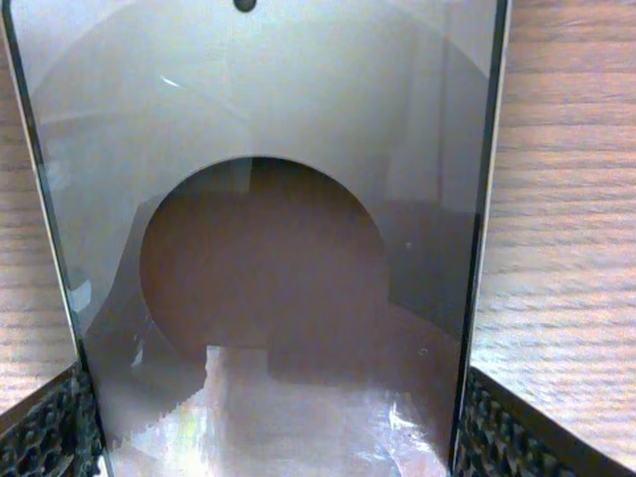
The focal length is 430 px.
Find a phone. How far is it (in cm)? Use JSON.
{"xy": [261, 133], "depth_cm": 7.9}
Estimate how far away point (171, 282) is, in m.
0.088
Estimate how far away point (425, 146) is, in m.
0.080
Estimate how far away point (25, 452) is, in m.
0.059
